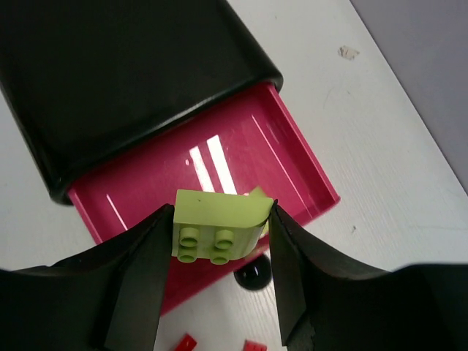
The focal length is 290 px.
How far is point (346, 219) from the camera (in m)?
0.368
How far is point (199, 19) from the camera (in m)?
0.214
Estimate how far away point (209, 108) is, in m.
0.200
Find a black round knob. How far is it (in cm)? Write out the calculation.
Pixel: (252, 277)
Endpoints: (248, 263), (264, 288)
Span in the image = sqrt((264 - 248)**2 + (288 - 263)**2) = 30 px
Real span ~ 2.3 cm
Depth = focal length * real span / span in the image = 290 * 2.3 / 30 = 22.2 cm
